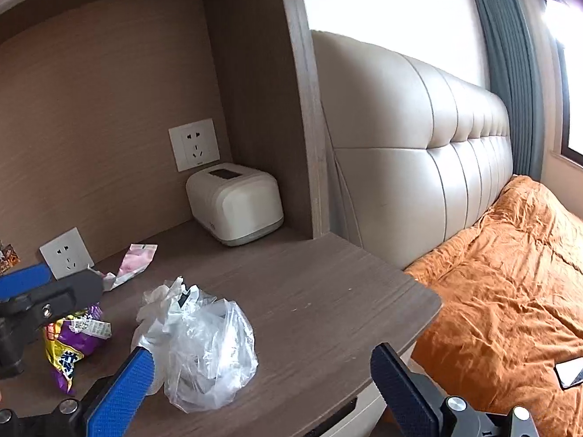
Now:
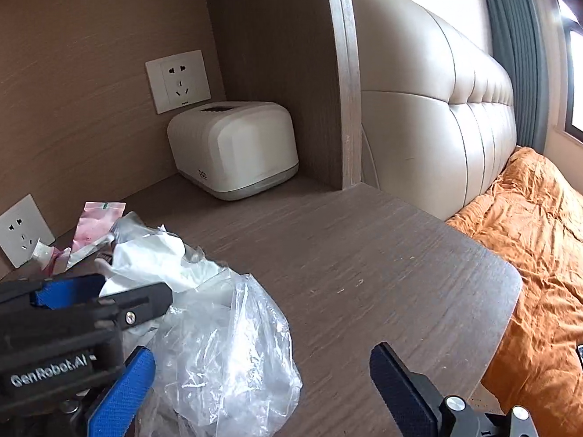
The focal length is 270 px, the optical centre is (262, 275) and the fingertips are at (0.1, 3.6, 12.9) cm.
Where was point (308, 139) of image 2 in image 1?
[290, 199]
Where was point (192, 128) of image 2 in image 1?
[204, 189]
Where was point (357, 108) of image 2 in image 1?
[323, 177]
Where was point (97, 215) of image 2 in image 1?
[137, 253]
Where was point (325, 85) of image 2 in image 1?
[301, 158]
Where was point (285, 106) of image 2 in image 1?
[273, 173]
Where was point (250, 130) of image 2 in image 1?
[245, 196]
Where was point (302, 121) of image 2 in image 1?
[286, 185]
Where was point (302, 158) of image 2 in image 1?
[287, 213]
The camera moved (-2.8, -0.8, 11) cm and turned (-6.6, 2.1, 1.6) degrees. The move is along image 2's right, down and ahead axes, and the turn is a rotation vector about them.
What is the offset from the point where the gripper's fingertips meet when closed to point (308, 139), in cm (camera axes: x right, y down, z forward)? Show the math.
Same point in image 1: (290, 199)
Lens distortion: too large to triangulate
Depth ≈ 26.8 cm
Right of the camera ≈ 5.1 cm
Down from the camera ≈ -15.0 cm
Offset = (right, down, depth) - fingertips = (5.1, -15.0, 26.8) - (0.1, 3.6, 12.9) = (5.0, -18.6, 13.9) cm
Would the fingertips close on that exact spot? no
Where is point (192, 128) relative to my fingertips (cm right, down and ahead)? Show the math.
Same point in image 1: (204, 189)
Lens distortion: too large to triangulate
Depth ≈ 25.7 cm
Right of the camera ≈ -7.6 cm
Down from the camera ≈ -16.1 cm
Offset = (right, down, depth) - fingertips = (-7.6, -16.1, 25.7) - (0.1, 3.6, 12.9) = (-7.7, -19.7, 12.8) cm
Would the fingertips close on that exact spot? no
